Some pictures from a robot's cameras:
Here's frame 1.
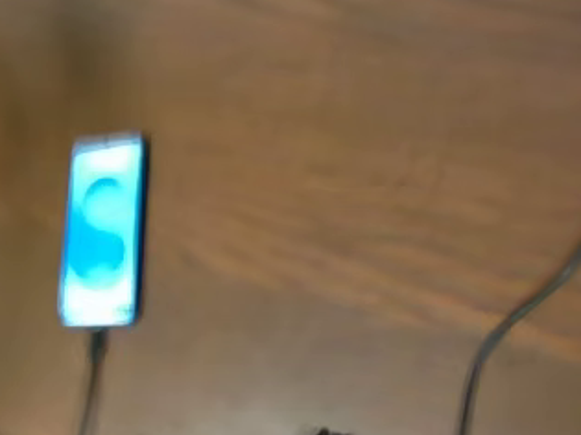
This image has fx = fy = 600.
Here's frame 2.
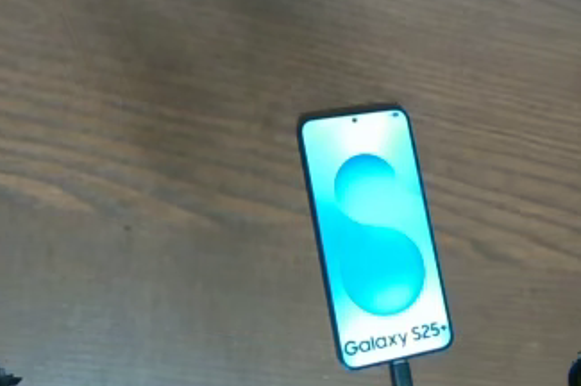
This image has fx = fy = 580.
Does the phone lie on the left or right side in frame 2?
right
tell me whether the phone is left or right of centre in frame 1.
left
